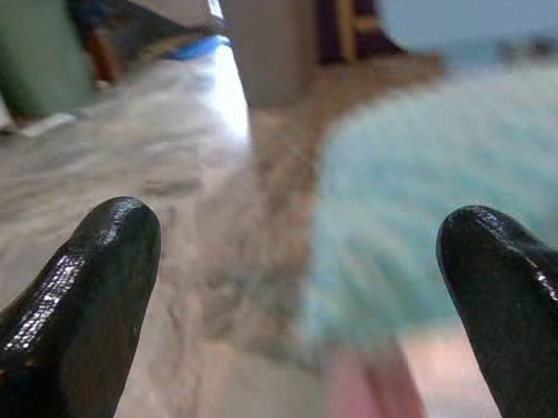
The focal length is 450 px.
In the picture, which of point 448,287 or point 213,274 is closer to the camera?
point 448,287

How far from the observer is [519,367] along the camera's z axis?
7.5cm

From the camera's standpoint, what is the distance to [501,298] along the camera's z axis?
0.080 meters

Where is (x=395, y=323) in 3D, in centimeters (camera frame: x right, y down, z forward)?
(4.9, 4.8, 19.0)

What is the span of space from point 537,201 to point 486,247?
144mm

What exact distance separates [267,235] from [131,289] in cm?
88.8

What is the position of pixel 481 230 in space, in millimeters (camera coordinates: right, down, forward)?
(40, 4, 89)

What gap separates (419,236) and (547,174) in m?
0.069

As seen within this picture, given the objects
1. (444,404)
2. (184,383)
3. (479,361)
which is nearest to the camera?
(479,361)

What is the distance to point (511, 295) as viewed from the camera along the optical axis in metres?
0.077

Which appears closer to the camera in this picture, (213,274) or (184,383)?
(184,383)

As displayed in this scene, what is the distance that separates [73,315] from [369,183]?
0.206 meters

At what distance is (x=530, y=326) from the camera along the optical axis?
0.236 ft

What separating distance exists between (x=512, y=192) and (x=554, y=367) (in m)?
0.164

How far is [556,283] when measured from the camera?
70 millimetres

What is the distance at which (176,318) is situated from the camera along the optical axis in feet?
2.756

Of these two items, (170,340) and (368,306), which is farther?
(170,340)

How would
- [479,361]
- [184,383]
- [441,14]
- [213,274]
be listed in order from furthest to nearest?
1. [213,274]
2. [184,383]
3. [441,14]
4. [479,361]

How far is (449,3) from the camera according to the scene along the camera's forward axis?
1.230ft

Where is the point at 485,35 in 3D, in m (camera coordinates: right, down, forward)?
(0.178, -0.149, 0.381)

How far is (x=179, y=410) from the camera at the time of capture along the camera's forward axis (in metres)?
0.707

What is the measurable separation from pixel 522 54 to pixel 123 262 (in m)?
0.418

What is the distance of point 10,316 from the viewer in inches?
2.41
